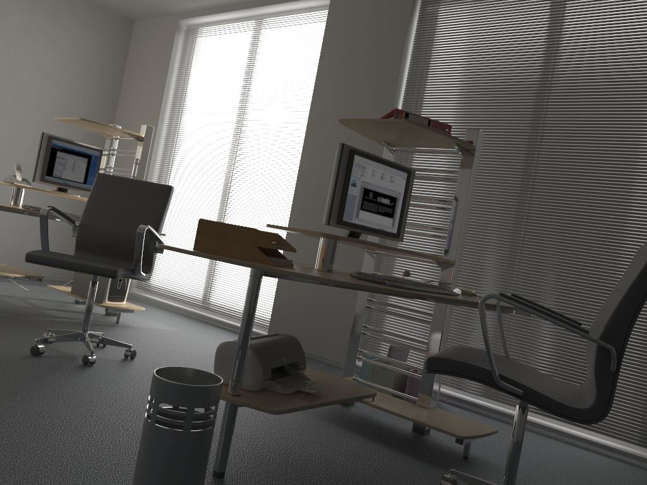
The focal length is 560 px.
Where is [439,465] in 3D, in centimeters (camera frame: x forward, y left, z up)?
(241, -50, -96)

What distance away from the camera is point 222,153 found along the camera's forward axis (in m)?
5.34

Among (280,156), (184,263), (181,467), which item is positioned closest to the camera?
(181,467)

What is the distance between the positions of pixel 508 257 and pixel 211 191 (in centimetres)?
303

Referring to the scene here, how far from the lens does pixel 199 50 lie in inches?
224

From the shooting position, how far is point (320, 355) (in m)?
4.27

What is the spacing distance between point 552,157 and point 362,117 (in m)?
1.46

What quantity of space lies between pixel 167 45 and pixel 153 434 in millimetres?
5192

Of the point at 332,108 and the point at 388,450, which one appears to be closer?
the point at 388,450

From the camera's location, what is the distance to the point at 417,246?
3983mm

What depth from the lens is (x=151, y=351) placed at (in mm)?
3530

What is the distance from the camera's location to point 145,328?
4.23 metres

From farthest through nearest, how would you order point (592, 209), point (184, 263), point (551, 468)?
point (184, 263)
point (592, 209)
point (551, 468)

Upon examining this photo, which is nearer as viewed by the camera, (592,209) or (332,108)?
(592,209)

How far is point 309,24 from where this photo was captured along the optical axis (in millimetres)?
4885

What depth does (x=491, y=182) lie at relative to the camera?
372 centimetres

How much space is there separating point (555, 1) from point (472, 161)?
1584 mm

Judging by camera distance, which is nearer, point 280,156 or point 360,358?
point 360,358

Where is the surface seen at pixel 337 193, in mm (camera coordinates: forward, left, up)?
(2515, -61, 220)

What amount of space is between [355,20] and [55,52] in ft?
10.6

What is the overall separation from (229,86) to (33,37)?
6.59 feet

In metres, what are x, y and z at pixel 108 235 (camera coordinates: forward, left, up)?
(3.35, 1.29, 0.04)

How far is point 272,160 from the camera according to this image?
4901 mm
